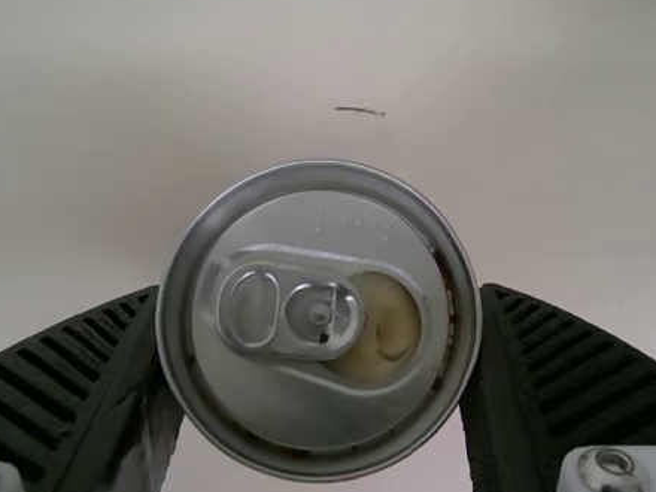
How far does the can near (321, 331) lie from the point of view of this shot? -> Estimated at 10.4cm.
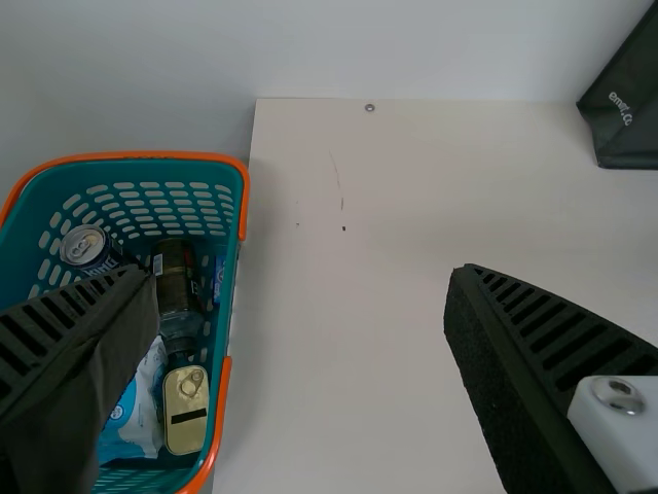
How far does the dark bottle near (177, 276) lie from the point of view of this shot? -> Estimated at 54.9cm.
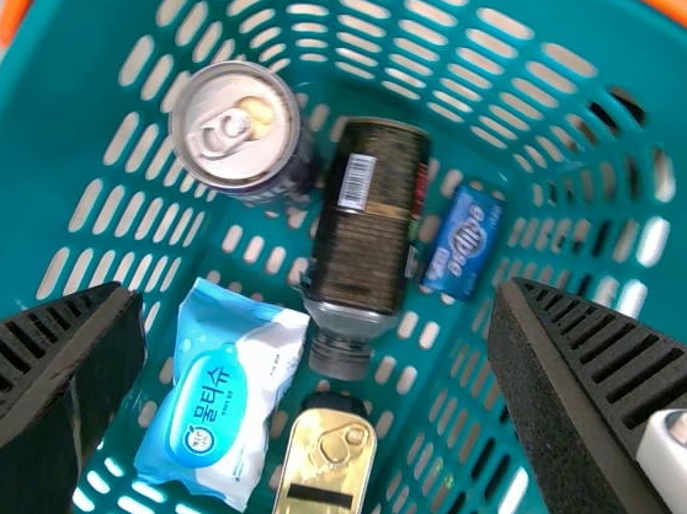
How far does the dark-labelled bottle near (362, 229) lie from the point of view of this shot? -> Estimated at 28.8cm.
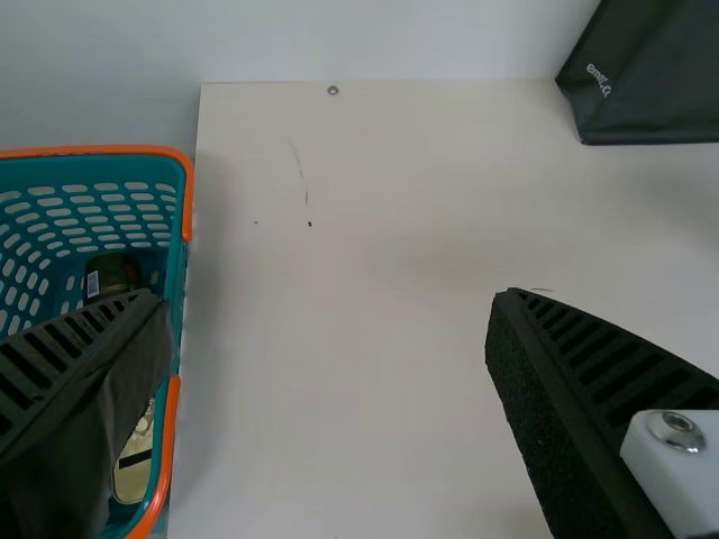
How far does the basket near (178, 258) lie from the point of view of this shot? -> Estimated at 39.2cm.
